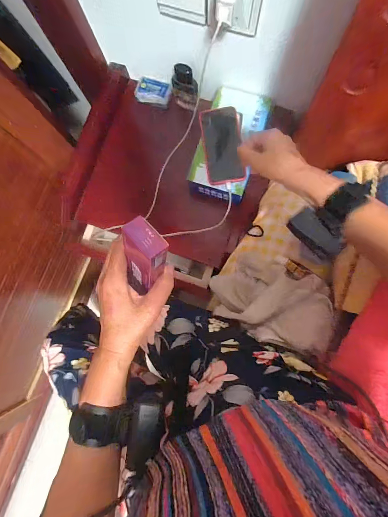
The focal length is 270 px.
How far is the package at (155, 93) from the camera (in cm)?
65.2
